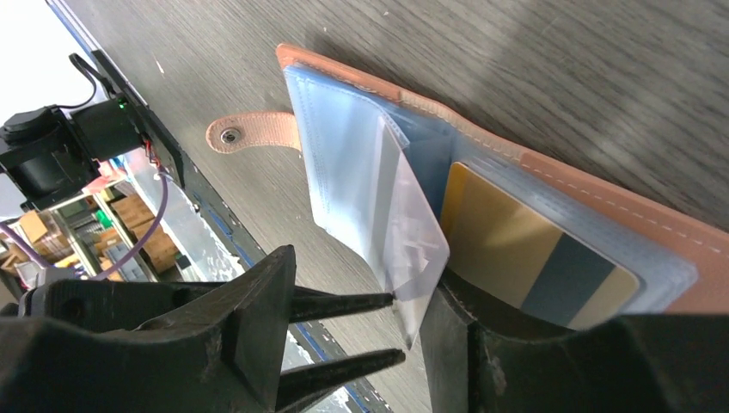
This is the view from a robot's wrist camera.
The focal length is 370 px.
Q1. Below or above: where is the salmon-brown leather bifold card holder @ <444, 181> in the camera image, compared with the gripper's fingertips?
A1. above

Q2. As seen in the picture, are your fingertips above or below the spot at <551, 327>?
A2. above

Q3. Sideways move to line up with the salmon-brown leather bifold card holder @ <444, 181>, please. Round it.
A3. 1 in to the right

